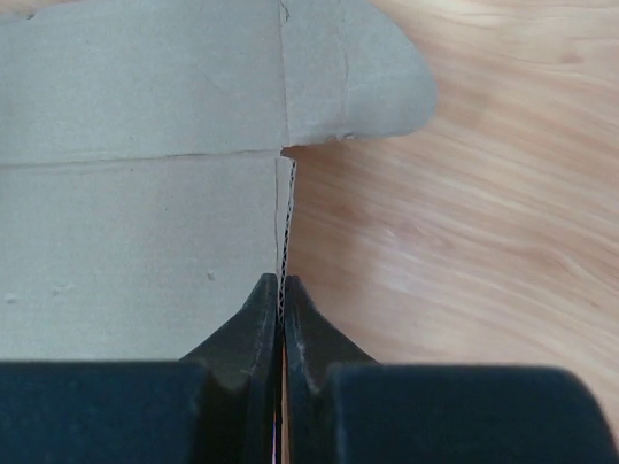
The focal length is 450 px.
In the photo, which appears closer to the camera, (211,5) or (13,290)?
(211,5)

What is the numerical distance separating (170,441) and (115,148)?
0.570 ft

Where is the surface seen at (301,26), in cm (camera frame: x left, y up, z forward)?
(0.3, 7.4, 15.9)

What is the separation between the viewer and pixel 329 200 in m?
0.20

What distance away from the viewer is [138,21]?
0.17m

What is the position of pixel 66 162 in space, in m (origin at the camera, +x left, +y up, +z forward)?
(0.104, 0.030, 0.184)

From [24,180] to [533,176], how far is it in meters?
0.22

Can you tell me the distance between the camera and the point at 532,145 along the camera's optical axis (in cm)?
19.4

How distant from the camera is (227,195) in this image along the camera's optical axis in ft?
0.57

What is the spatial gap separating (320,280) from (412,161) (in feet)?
0.23

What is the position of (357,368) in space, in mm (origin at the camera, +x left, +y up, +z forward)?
(-4, -10, 35)

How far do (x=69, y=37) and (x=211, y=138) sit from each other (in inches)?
2.97

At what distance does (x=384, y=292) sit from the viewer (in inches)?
8.37

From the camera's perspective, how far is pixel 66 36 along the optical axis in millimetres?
177

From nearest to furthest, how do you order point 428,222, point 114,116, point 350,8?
1. point 350,8
2. point 114,116
3. point 428,222

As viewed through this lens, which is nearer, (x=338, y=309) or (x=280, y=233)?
(x=280, y=233)

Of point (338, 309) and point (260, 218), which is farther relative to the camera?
point (338, 309)

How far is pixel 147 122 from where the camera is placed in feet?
0.58

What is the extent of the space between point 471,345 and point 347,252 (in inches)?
2.94

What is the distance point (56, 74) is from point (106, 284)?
9.1 cm

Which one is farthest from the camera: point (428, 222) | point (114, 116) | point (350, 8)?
point (428, 222)

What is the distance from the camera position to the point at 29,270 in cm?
18.9

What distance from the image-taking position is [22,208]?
188 mm
